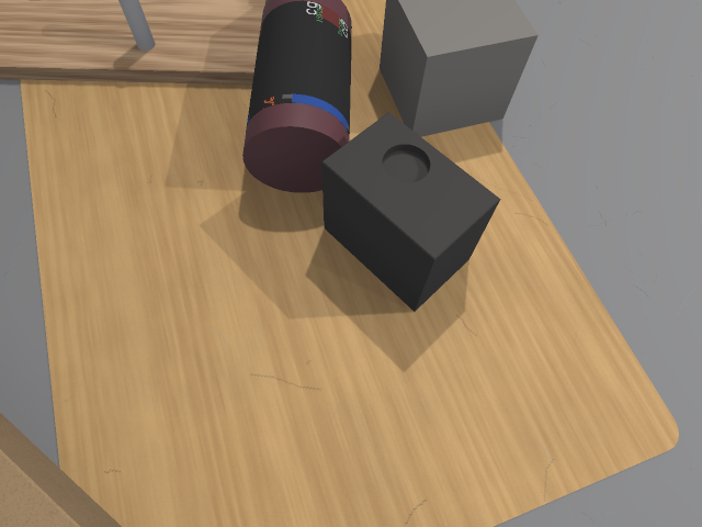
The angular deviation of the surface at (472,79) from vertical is 0°.
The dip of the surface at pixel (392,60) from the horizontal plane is 90°.
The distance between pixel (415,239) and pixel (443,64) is 110 millimeters.
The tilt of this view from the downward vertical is 27°.
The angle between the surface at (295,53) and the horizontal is 3°.
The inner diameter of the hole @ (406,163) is 22 millimeters.
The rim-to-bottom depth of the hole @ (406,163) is 4 millimeters.
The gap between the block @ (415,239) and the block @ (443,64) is 40 millimeters.
